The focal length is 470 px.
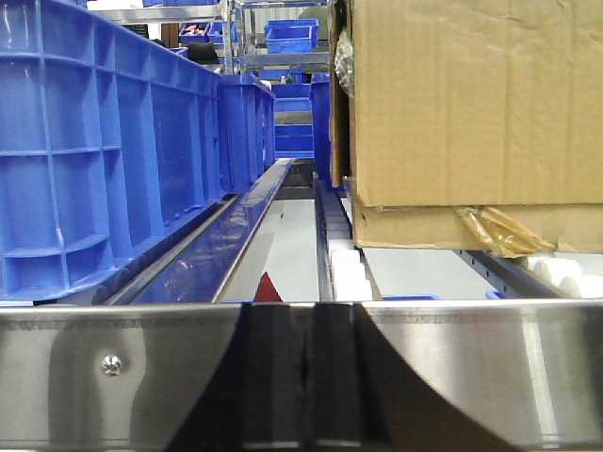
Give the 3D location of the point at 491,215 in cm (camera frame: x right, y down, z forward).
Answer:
(14.1, 0.1, 35.2)

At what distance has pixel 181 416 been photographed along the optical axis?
0.650ft

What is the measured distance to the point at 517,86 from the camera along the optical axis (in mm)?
332

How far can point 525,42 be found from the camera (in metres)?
0.327

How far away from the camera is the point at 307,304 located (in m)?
0.102

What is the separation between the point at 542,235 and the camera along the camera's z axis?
35.2cm

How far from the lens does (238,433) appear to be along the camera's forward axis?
0.225 ft

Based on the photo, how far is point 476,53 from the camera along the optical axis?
0.332 m

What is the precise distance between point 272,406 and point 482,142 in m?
0.309

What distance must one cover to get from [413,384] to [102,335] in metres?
0.133

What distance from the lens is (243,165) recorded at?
27.21 inches

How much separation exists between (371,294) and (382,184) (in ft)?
0.323

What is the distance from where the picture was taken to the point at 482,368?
0.176 m

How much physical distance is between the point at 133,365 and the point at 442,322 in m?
0.124

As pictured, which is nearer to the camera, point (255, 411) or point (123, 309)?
point (255, 411)

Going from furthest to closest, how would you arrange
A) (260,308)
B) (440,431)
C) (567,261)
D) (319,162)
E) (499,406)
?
1. (319,162)
2. (567,261)
3. (499,406)
4. (260,308)
5. (440,431)

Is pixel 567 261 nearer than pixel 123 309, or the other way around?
pixel 123 309

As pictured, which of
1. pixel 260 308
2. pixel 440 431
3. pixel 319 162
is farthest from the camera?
pixel 319 162

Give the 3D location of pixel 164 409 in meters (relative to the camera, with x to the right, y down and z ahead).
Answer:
(-0.055, 0.078, 0.185)

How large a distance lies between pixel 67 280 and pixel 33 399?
0.322ft

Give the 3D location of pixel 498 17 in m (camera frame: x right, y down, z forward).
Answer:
(0.136, -0.137, 0.327)
